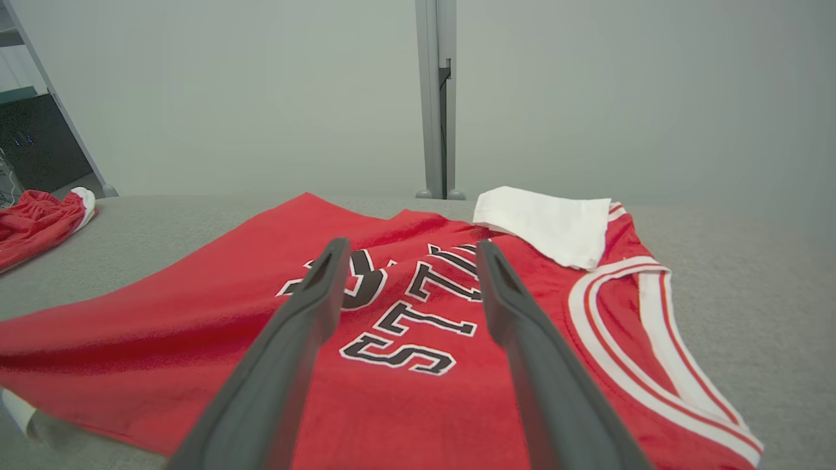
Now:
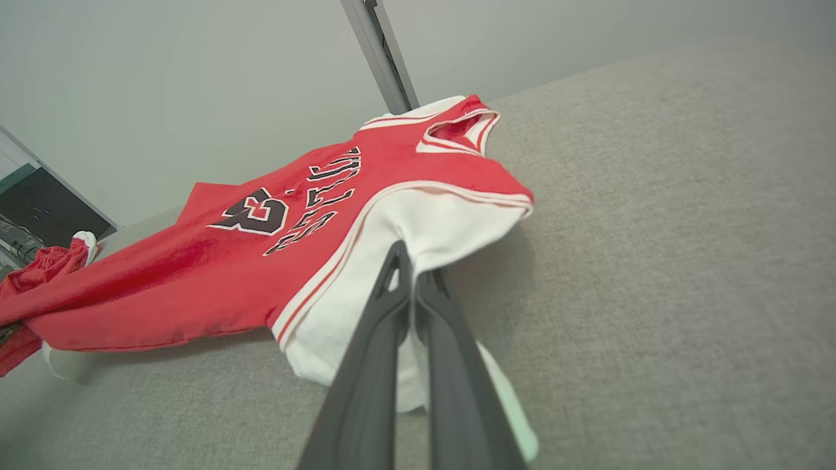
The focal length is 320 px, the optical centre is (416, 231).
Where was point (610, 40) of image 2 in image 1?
[641, 176]
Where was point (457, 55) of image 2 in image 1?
[505, 143]
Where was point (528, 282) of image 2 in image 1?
hidden
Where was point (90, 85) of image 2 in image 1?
[143, 45]
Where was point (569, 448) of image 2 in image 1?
out of view
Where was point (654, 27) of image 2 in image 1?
[681, 177]
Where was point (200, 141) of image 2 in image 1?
[230, 133]
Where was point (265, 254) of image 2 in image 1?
hidden
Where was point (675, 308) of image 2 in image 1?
out of view
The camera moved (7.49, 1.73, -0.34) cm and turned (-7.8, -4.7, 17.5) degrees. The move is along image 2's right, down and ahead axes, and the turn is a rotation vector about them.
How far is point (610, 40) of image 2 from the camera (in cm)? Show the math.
Match in image 1: (641, 176)
Lens distortion: small
Without the rotation = (641, 176) rotated by (7.8, 4.7, -17.5) degrees = (657, 47)
Shift in x = 657 − 610 = 47 px
Pixels from centre = 657 − 416 = 241 px
Depth = (focal length × move right − pixels from centre × move ahead) / shift = (320 × 7.49 − 241 × (-0.34)) / 47 = (2396.8 − (-81.94)) / 47 = 2478.74 / 47 = 52.7 cm
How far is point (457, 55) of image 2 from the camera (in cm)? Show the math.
Match in image 1: (505, 143)
Lens distortion: small
Without the rotation = (505, 143) rotated by (7.8, 4.7, -17.5) degrees = (499, 63)
Shift in x = 499 − 457 = 42 px
Pixels from centre = 499 − 416 = 83 px
Depth = (focal length × move right − pixels from centre × move ahead) / shift = (320 × 7.49 − 83 × (-0.34)) / 42 = (2396.8 − (-28.22)) / 42 = 2425.02 / 42 = 57.7 cm
